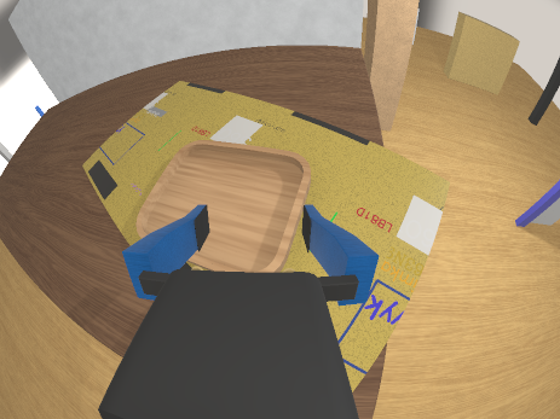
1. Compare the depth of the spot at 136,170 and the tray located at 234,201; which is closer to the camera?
the tray located at 234,201
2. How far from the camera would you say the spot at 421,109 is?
1420 mm
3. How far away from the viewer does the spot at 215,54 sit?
453 mm
